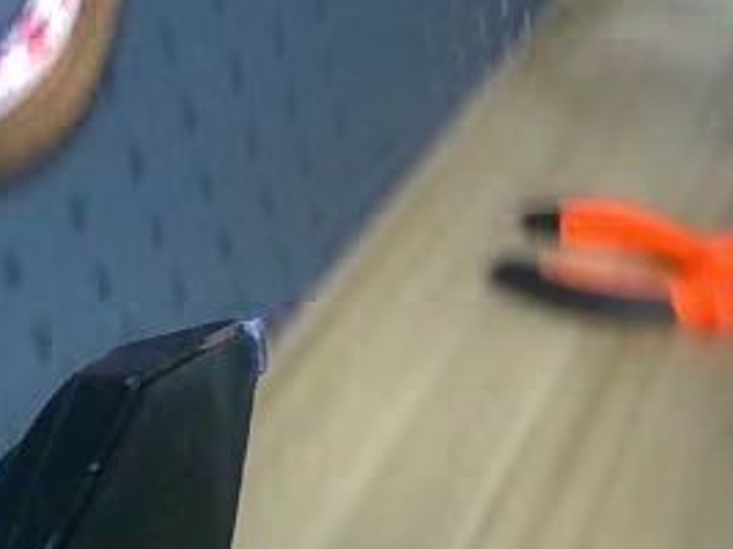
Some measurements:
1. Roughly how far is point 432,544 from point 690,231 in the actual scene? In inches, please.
6.4 in.
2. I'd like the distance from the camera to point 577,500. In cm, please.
32.6 cm.
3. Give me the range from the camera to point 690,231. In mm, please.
402 mm.
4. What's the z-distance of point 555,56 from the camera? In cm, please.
50.0 cm.
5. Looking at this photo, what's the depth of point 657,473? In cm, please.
32.9 cm.
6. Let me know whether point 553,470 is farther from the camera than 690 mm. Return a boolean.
False
